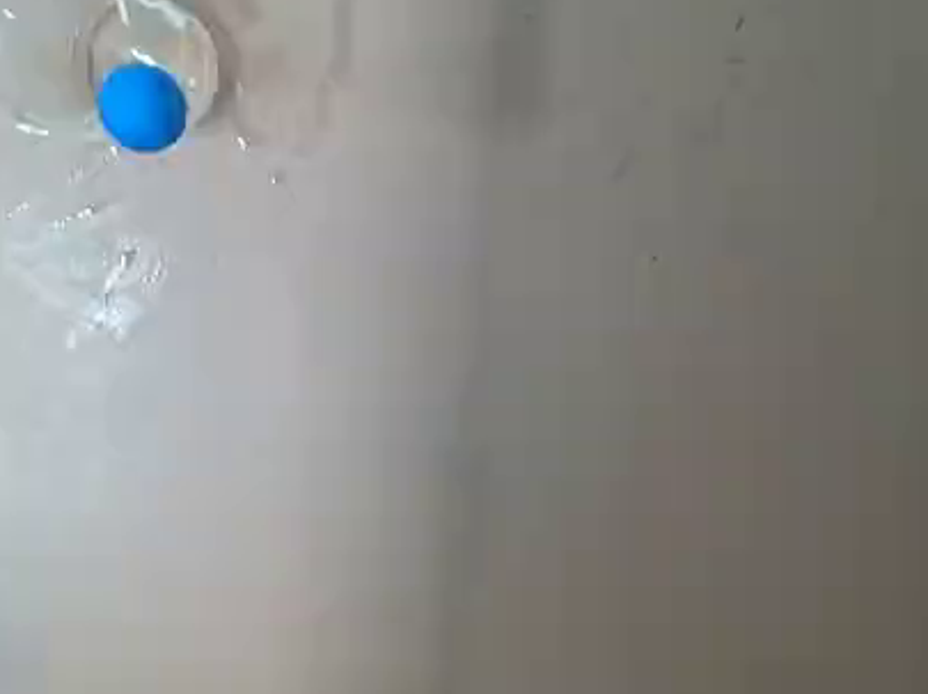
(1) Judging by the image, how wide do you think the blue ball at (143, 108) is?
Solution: 3.4cm
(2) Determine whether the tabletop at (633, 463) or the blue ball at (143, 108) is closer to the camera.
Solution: the blue ball
